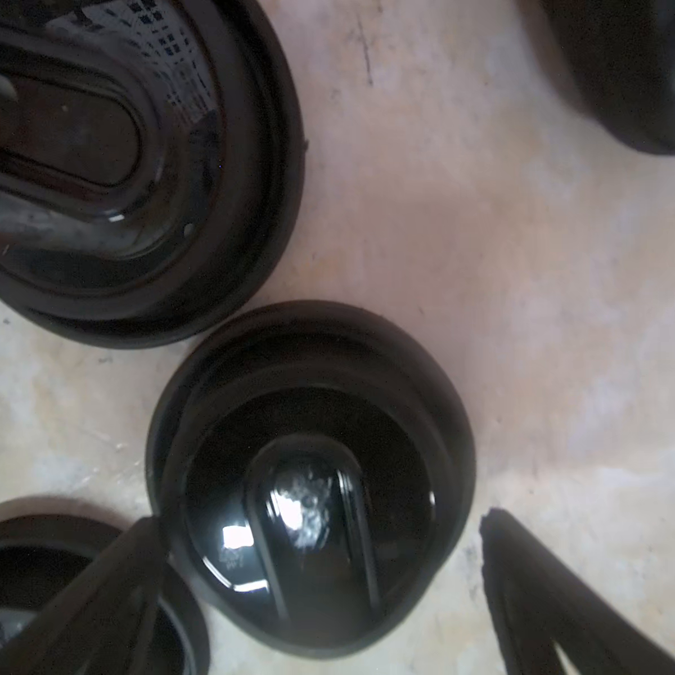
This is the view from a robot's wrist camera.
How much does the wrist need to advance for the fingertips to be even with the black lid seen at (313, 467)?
6 millimeters.
